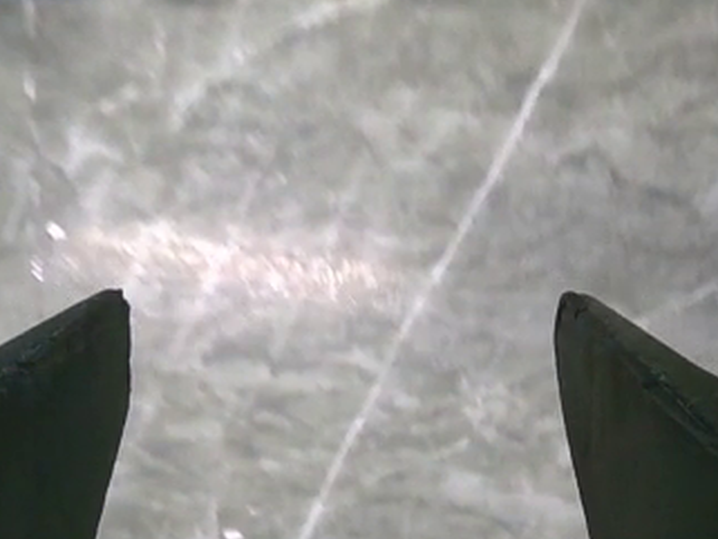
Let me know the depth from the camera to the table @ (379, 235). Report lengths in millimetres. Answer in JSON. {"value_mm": 315}
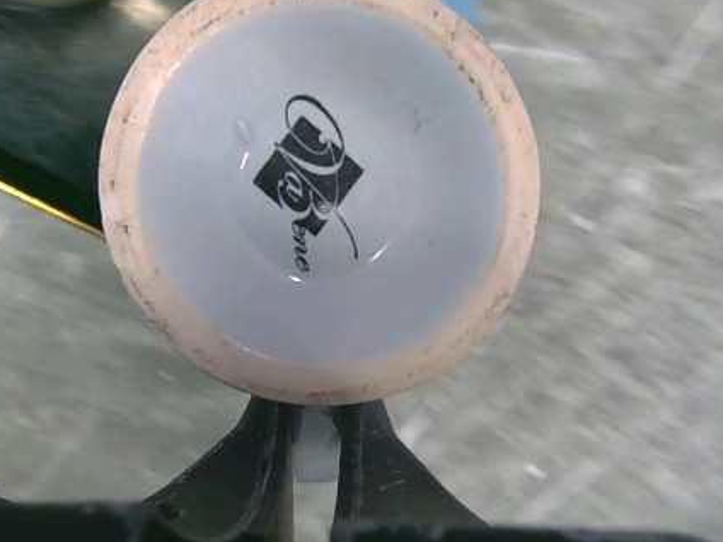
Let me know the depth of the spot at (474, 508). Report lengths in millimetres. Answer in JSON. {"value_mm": 367}
